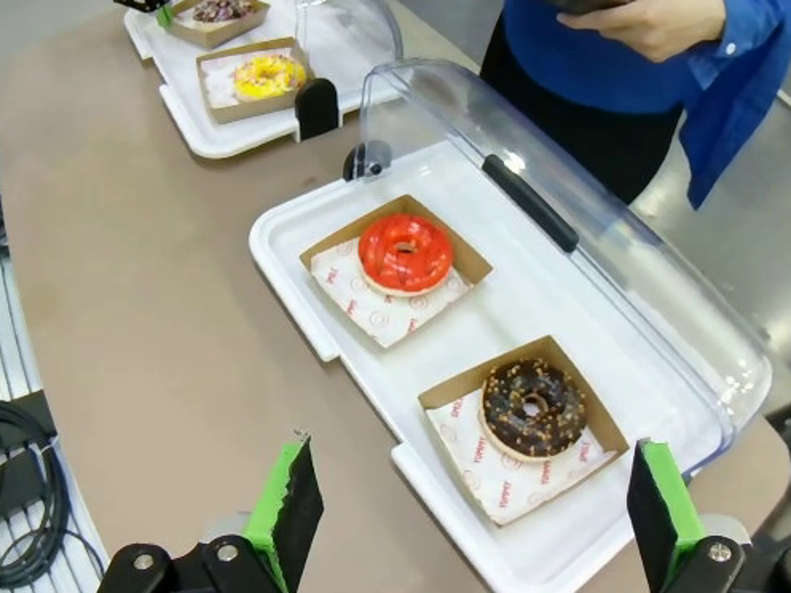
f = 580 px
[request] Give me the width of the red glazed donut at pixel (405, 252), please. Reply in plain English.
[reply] Around 89 mm, I'd say.
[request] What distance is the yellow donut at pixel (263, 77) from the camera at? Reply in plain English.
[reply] The camera is 681 mm from the yellow donut at pixel (263, 77).
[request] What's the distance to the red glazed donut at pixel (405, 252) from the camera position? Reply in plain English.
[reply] The camera is 551 mm from the red glazed donut at pixel (405, 252).
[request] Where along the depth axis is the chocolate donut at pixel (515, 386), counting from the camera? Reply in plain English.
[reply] I'd say 492 mm.
